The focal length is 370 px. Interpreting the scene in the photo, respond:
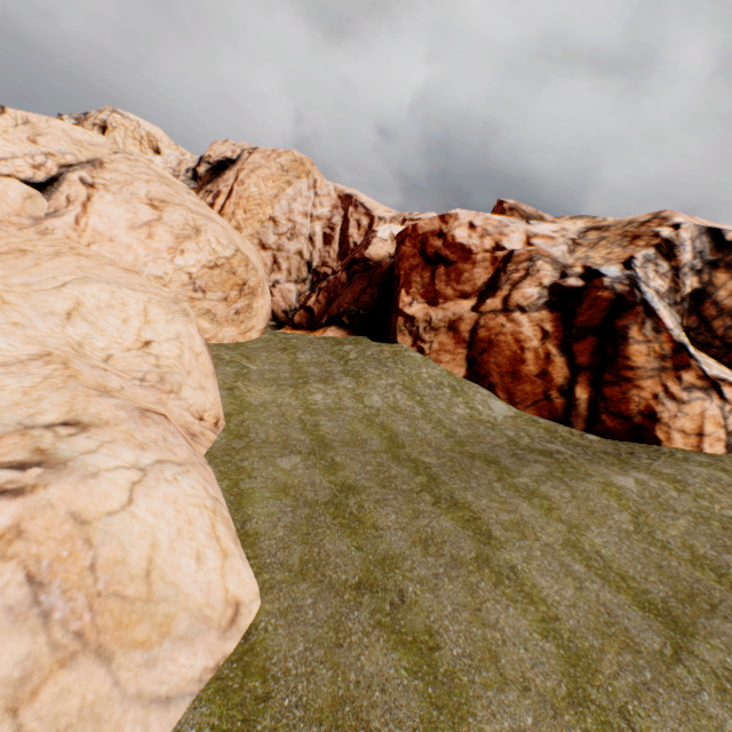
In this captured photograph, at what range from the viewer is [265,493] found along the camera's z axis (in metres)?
10.9

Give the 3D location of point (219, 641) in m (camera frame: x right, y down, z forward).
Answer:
(-2.56, 4.79, 6.38)

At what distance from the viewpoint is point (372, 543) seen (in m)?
9.37

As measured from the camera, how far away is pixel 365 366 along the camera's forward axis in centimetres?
2294

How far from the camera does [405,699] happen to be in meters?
6.02

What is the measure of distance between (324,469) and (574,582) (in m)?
7.74

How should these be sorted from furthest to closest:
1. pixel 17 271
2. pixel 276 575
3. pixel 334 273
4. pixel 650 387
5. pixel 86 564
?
pixel 334 273 > pixel 650 387 > pixel 17 271 > pixel 276 575 > pixel 86 564

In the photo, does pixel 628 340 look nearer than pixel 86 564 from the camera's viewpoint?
No

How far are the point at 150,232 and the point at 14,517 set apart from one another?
67.7 feet

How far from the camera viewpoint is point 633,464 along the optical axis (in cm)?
1552

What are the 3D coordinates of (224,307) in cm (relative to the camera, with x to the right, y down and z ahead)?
(-891, -372, 2309)

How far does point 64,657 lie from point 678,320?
89.5 ft

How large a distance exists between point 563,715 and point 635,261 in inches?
873

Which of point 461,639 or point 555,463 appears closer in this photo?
point 461,639

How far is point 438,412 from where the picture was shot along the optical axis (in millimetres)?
19516

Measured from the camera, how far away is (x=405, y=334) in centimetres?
2583

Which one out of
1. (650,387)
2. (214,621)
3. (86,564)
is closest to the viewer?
(86,564)

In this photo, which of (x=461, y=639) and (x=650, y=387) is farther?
(x=650, y=387)

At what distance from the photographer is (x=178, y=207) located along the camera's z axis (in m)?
23.1

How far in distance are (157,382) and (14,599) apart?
7543 millimetres

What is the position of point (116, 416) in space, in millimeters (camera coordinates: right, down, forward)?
(-5649, 1151, 8273)

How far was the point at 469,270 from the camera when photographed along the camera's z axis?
2569 cm

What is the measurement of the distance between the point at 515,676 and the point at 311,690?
147 inches
